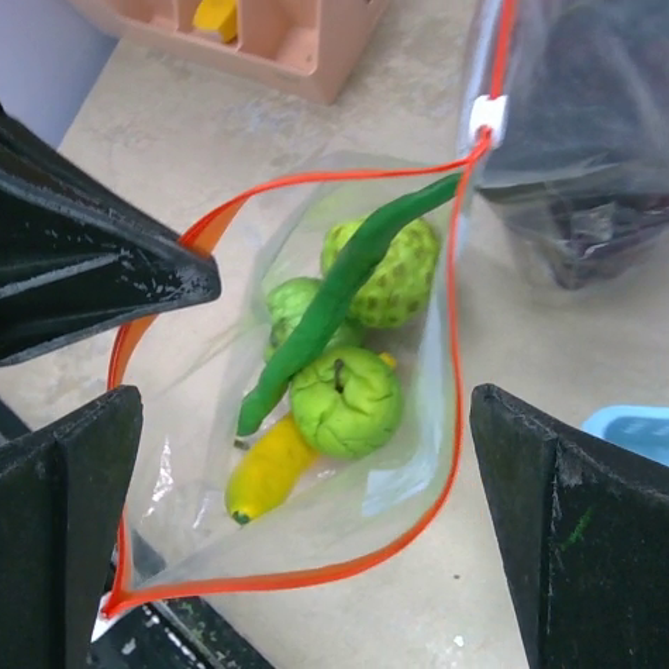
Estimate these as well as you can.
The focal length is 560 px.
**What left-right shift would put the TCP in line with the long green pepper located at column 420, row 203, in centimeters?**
4.4 centimeters to the right

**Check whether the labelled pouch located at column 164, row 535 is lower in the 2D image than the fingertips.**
yes

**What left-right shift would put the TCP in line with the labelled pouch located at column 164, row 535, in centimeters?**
11.6 centimeters to the left

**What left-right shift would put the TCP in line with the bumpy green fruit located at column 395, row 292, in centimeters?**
5.2 centimeters to the right

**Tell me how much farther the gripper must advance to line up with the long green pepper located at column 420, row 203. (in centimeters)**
9.3 centimeters

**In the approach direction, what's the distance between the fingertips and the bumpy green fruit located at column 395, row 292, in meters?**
0.144 meters

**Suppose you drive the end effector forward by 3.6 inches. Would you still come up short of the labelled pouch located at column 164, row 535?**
no

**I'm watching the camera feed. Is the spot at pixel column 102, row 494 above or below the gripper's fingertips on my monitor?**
below

